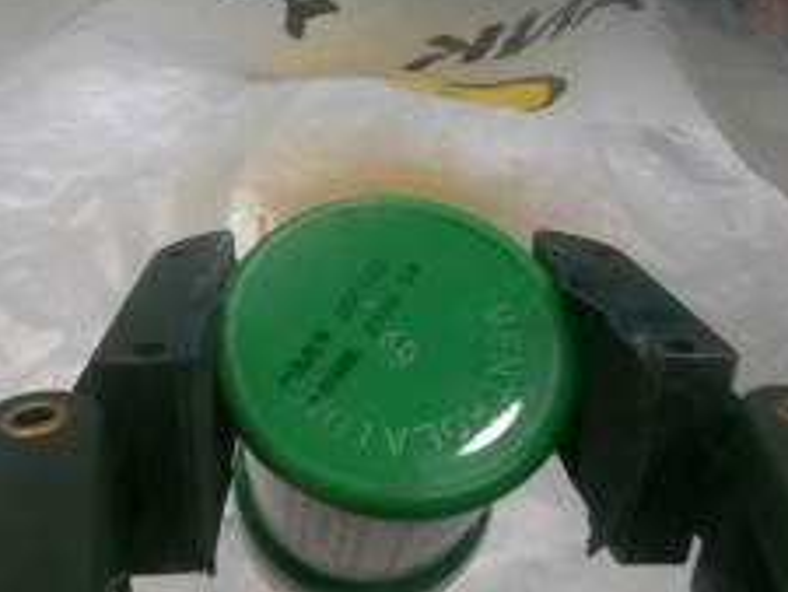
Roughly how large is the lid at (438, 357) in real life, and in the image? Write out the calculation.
Physical span ~ 3.4 cm
Opposite edges: (222, 357), (572, 357)
Apparent span = 572 - 222 = 350 px
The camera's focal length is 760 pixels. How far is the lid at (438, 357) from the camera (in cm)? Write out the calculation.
Depth = focal length * physical span / apparent span = 760 * 3.4 / 350 = 7.4 cm
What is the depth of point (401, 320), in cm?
7.6
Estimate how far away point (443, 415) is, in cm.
7.1
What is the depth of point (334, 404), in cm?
7.1
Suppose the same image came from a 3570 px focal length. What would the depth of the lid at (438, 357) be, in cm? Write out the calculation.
Depth = focal length * physical span / apparent span = 3570 * 3.4 / 350 = 34.7 cm
